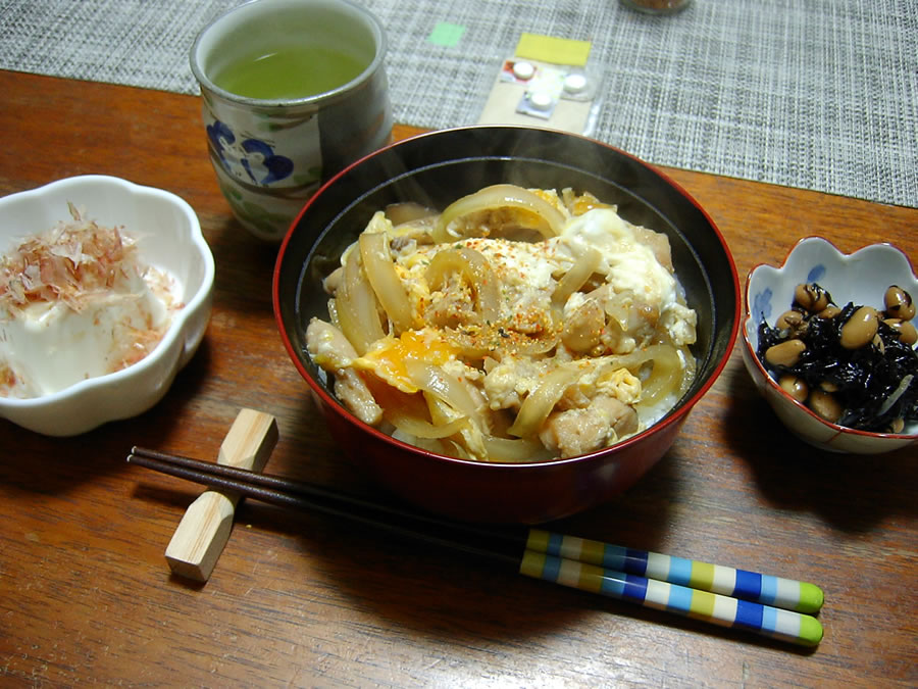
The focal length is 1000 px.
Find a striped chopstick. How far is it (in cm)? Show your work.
Location: (546, 554)
Opposite edges: (128, 457), (821, 626)
Size in the image = √((821 − 128)² + (626 − 457)²) = 713 px
True size ≈ 21.2 cm
Distance = focal length × true size ÷ size in the image = 1000 × 21.2 ÷ 713 = 29.7 cm
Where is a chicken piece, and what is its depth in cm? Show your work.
Location: (342, 370)
Opposite edges: (311, 320), (375, 425)
Size in the image = √((375 − 311)² + (425 − 320)²) = 123 px
True size ≈ 3.8 cm
Distance = focal length × true size ÷ size in the image = 1000 × 3.8 ÷ 123 = 30.9 cm
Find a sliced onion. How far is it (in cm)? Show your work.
Location: (497, 202)
Opposite edges: (441, 213), (559, 210)
Size in the image = √((559 − 441)² + (213 − 210)²) = 118 px
True size ≈ 4.0 cm
Distance = focal length × true size ÷ size in the image = 1000 × 4.0 ÷ 118 = 33.9 cm
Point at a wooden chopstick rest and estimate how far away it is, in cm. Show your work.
Location: (220, 505)
Opposite edges: (182, 575), (263, 413)
Size in the image = √((263 − 182)² + (575 − 413)²) = 181 px
True size ≈ 5.6 cm
Distance = focal length × true size ÷ size in the image = 1000 × 5.6 ÷ 181 = 30.9 cm
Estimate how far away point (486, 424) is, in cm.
30.2
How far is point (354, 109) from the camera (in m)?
0.351
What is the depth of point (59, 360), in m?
0.329
